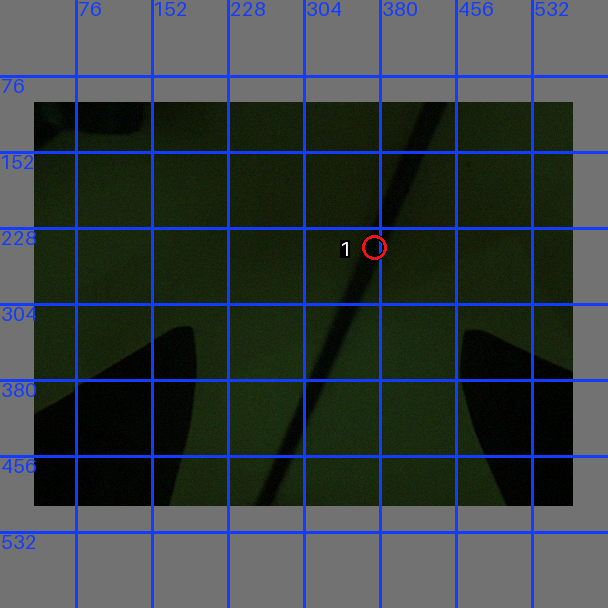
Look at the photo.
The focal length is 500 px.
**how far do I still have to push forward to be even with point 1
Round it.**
approximately 0.03 m

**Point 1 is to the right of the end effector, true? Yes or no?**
yes

